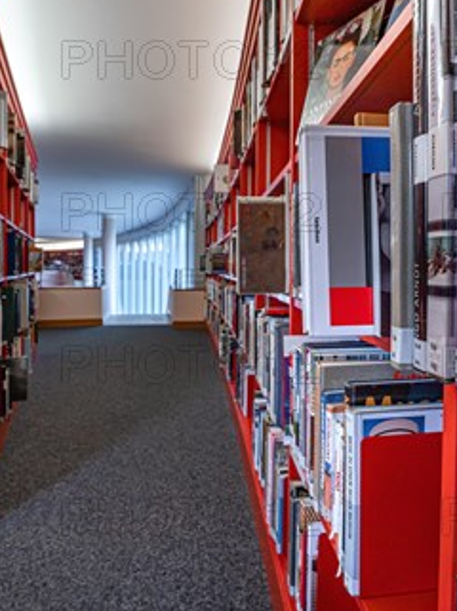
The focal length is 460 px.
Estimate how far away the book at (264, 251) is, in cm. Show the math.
Edge pixels: (261, 197), (261, 294)
Real span: about 32.4 cm
Span in pixels = 294 - 197 = 97 px
Depth = focal length * real span / span in pixels = 460 * 32.4 / 97 = 153.6 cm
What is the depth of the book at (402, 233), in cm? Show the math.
Edge pixels: (402, 102), (400, 366)
Real span: about 31.0 cm
Span in pixels = sqrt((402 - 400)^2 + (366 - 102)^2) = 264 px
Depth = focal length * real span / span in pixels = 460 * 31.0 / 264 = 54.0 cm
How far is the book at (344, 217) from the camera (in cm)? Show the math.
Edge pixels: (343, 125), (343, 337)
Real span: about 34.1 cm
Span in pixels = 337 - 125 = 212 px
Depth = focal length * real span / span in pixels = 460 * 34.1 / 212 = 74.0 cm
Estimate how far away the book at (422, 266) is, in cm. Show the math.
Edge pixels: (421, 134), (421, 370)
Real span: about 25.3 cm
Span in pixels = 370 - 134 = 236 px
Depth = focal length * real span / span in pixels = 460 * 25.3 / 236 = 49.3 cm
